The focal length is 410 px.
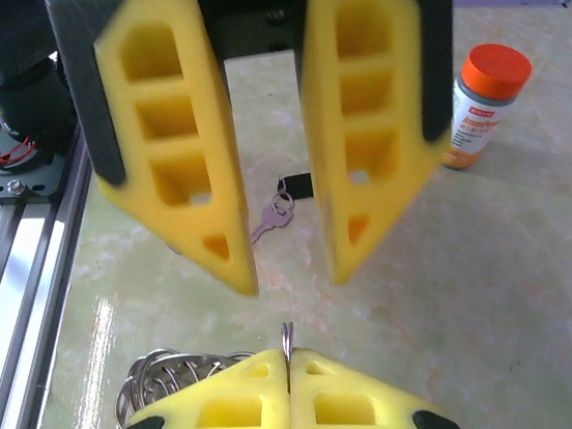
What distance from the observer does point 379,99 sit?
3.36 inches

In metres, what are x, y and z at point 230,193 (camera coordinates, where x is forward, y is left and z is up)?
(0.081, 0.011, 0.004)

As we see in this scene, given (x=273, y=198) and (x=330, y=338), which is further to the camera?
(x=273, y=198)

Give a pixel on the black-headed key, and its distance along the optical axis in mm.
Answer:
(277,209), 364 mm

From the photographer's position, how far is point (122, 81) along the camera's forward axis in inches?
2.96

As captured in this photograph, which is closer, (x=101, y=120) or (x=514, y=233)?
(x=101, y=120)

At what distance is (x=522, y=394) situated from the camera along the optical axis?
289mm

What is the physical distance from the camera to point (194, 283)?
1.051ft

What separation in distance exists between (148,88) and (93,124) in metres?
0.013

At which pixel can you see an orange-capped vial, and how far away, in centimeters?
(485,104), 33.8 centimeters

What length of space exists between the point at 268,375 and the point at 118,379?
0.243 meters

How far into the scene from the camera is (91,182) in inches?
14.62

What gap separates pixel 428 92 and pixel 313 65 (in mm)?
24

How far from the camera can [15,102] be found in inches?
13.39

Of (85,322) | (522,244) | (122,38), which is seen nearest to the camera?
(122,38)

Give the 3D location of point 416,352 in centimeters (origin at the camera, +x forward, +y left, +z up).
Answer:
(30.1, -9.7, -10.3)

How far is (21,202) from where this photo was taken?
1.154ft

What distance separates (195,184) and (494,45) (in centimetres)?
34.9

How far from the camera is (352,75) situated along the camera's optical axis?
7.7 cm
